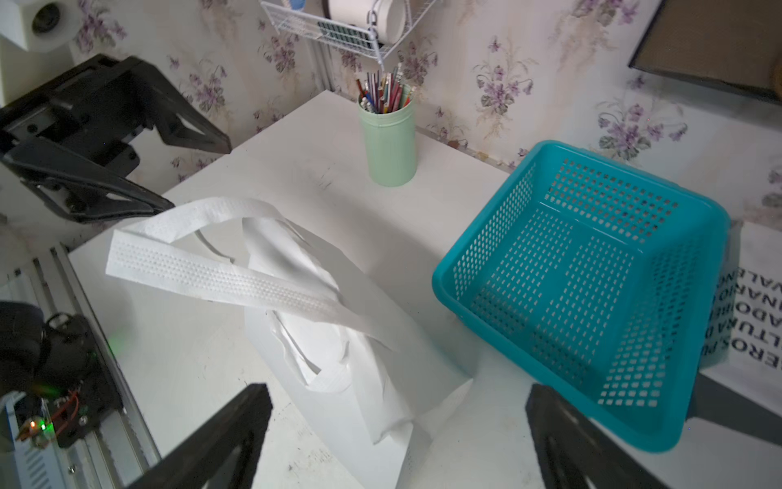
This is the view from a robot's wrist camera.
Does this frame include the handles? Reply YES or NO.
YES
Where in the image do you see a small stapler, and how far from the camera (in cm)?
I don't see a small stapler.
